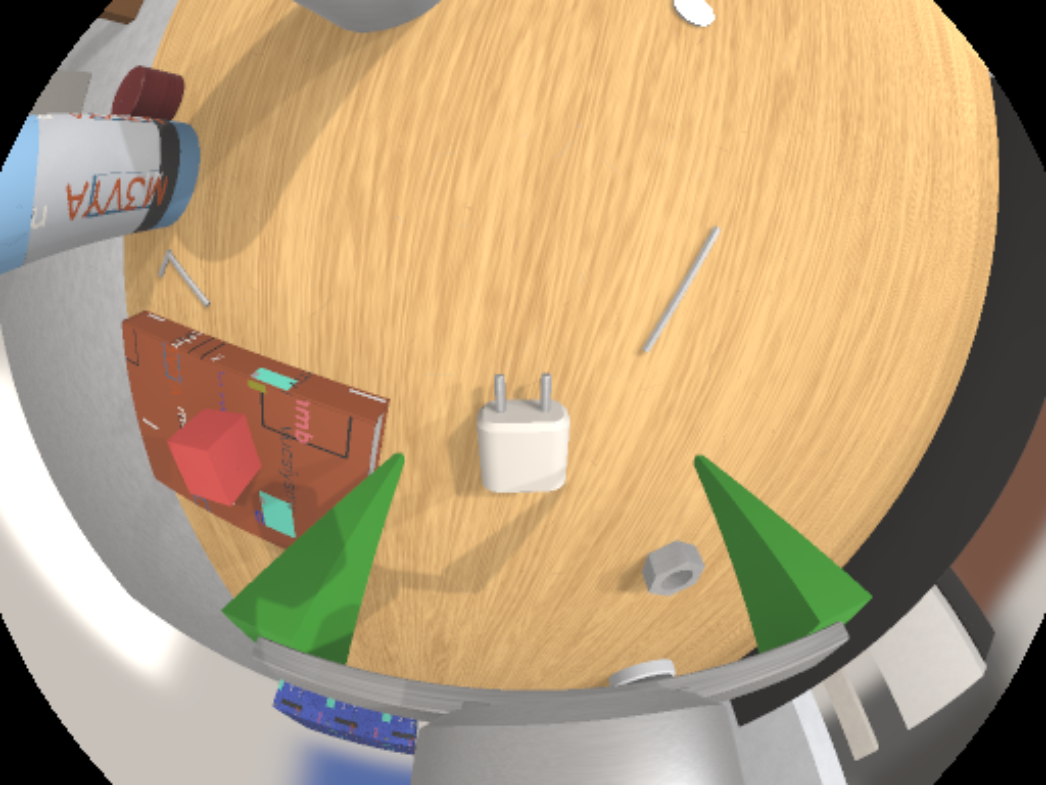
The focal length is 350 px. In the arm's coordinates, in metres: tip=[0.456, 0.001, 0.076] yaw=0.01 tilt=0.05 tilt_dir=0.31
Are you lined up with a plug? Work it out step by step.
Plug: at (524, 442)
Where the gripper would land: (547, 428)
Gap right in the picture ≈ -0.009 m
Gap up in the picture ≈ -0.006 m
Picture right, in the arm's axes = (cos(yaw), sin(yaw)) = (cos(0.01), sin(0.01)) = (1.000, 0.010)
Picture up, in the arm's axes = (-sin(yaw), cos(yaw)) = (-0.010, 1.000)
Move = gap right * picture right + gap up * picture up = -0.009 * (1.000, 0.010) + (-0.006) * (-0.010, 1.000) = (-0.009, -0.006) m
New position = tip + move = (0.456, 0.001) + (-0.009, -0.006) = (0.447, -0.005) m
Distance to move = sqrt((-0.009)^2 + (-0.006)^2) = 0.011 m
Lined up (within 0.02 m)? 0.011 < 0.02, so yes
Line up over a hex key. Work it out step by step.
Hex key: at (182, 274)
Where the gripper would land: (547, 428)
Gap right in the picture ≈ -0.192 m
Gap up in the picture ≈ 0.076 m
Picture right, in the arm's axes = (cos(yaw), sin(yaw)) = (cos(0.01), sin(0.01)) = (1.000, 0.010)
Picture up, in the arm's axes = (-sin(yaw), cos(yaw)) = (-0.010, 1.000)
Move = gap right * picture right + gap up * picture up = -0.192 * (1.000, 0.010) + 0.076 * (-0.010, 1.000) = (-0.193, 0.074) m
New position = tip + move = (0.456, 0.001) + (-0.193, 0.074) = (0.263, 0.075) m
Distance to move = sqrt((-0.193)^2 + 0.074^2) = 0.207 m
Already lined up (within 0.02 m)? 0.207 >= 0.02, so no
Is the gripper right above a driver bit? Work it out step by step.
Driver bit: at (683, 289)
Where the gripper would land: (547, 428)
Gap right in the picture ≈ 0.060 m
Gap up in the picture ≈ 0.054 m
Picture right, in the arm's axes = (cos(yaw), sin(yaw)) = (cos(0.01), sin(0.01)) = (1.000, 0.010)
Picture up, in the arm's axes = (-sin(yaw), cos(yaw)) = (-0.010, 1.000)
Move = gap right * picture right + gap up * picture up = 0.060 * (1.000, 0.010) + 0.054 * (-0.010, 1.000) = (0.059, 0.055) m
New position = tip + move = (0.456, 0.001) + (0.059, 0.055) = (0.515, 0.056) m
Distance to move = sqrt(0.059^2 + 0.055^2) = 0.081 m
Lined up (within 0.02 m)? 0.081 >= 0.02, so no
